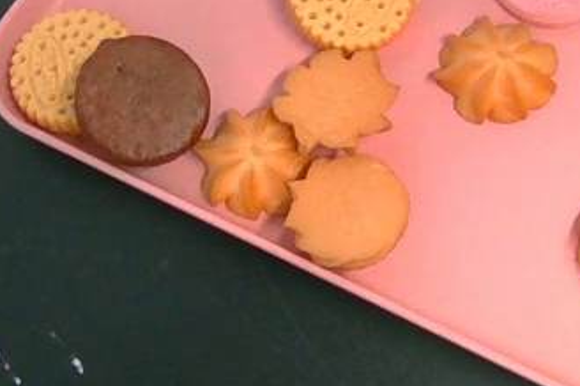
Swinging the camera to the right, is the dark brown cookie at (142, 84) lost from view earlier or later than the middle of the current shot? Earlier
If the photo is rotated 90 degrees clockwise, which ends up farther left: the orange cookie at (349, 199) or the dark brown cookie at (142, 84)? The orange cookie
Starting above the orange cookie at (349, 199), does the gripper need to move left in the image to reach the dark brown cookie at (142, 84)? Yes
